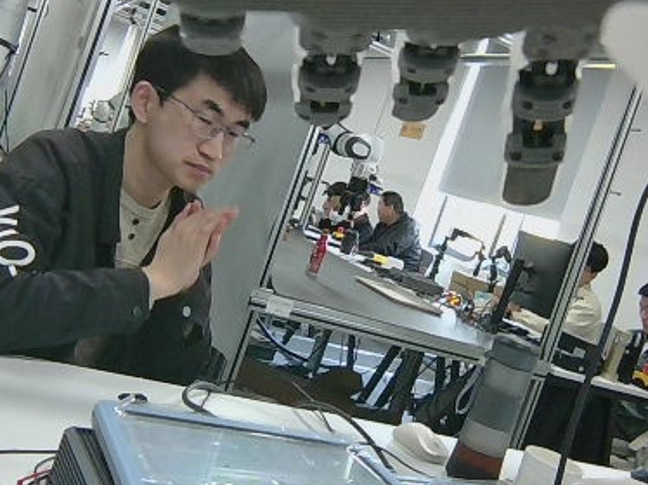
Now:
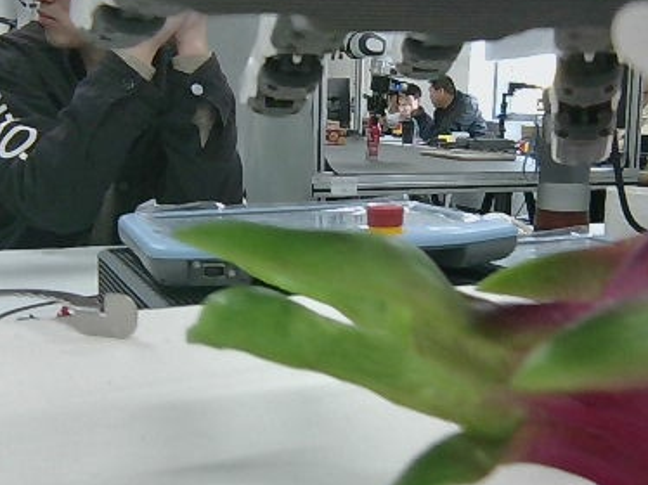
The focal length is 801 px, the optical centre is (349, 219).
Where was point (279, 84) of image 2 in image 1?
moved
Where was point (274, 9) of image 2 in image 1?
on the gripper
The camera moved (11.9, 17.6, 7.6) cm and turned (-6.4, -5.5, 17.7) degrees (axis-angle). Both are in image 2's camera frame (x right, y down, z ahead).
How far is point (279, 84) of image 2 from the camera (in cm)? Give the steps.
Match in image 1: it moved, so can't triangulate
Estimated depth ≈ 20.8 cm
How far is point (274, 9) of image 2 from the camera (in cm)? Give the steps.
Match in image 1: it moves with the camera, so can't triangulate
Estimated depth ≈ 9.3 cm
